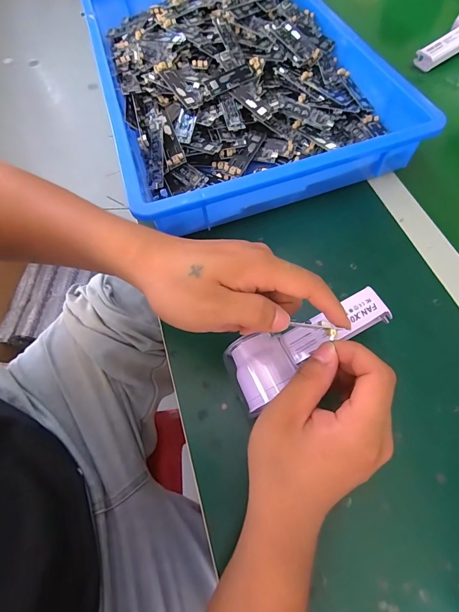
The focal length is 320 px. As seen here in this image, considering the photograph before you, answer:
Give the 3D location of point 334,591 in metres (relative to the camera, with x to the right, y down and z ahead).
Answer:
(0.078, 0.205, 0.255)

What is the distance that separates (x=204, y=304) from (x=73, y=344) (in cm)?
32.7

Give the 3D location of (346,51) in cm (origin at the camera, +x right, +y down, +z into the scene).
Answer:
(17.7, -38.5, 43.0)

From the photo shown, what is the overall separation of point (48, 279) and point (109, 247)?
0.947 meters

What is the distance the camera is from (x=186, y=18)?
0.466 metres

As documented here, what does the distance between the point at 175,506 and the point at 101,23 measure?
83.9cm

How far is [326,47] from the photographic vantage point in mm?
440

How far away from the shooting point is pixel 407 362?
309 millimetres

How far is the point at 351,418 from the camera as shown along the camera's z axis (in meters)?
0.200

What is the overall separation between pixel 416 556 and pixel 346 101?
50.0 centimetres

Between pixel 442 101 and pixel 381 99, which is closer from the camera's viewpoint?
pixel 381 99

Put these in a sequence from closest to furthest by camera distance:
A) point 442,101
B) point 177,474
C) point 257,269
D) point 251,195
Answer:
1. point 257,269
2. point 251,195
3. point 177,474
4. point 442,101

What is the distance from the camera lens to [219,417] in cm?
31.2

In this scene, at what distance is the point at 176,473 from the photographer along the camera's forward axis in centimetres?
60.8

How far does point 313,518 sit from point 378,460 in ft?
0.192

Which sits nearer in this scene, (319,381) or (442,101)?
(319,381)

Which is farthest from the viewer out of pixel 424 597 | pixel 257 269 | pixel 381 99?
pixel 381 99

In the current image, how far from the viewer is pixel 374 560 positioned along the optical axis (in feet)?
0.848

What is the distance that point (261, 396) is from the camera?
0.262m

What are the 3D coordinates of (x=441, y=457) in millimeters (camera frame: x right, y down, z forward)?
(182, 127, 277)

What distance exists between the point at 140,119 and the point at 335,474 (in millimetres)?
447

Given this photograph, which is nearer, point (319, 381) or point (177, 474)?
point (319, 381)

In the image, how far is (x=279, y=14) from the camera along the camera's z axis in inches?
18.73
